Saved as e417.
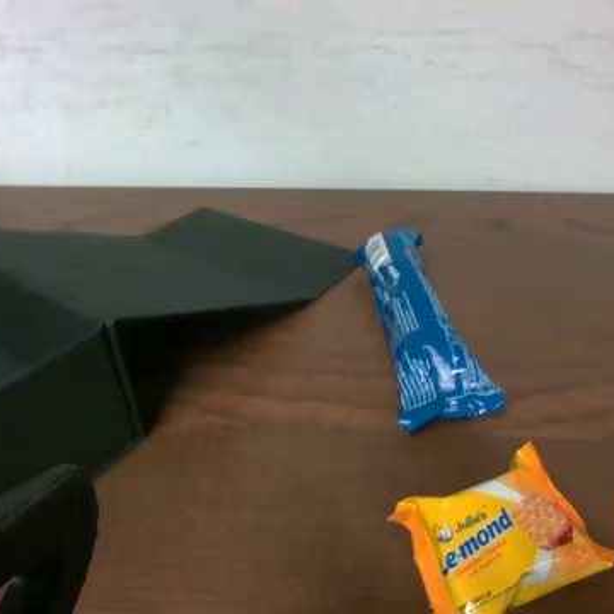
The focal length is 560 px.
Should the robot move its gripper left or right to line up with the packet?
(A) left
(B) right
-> (B) right
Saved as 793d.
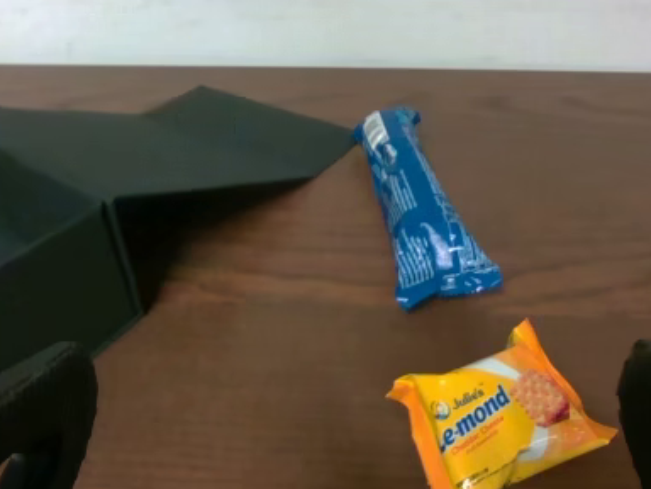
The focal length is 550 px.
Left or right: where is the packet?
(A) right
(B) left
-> (A) right
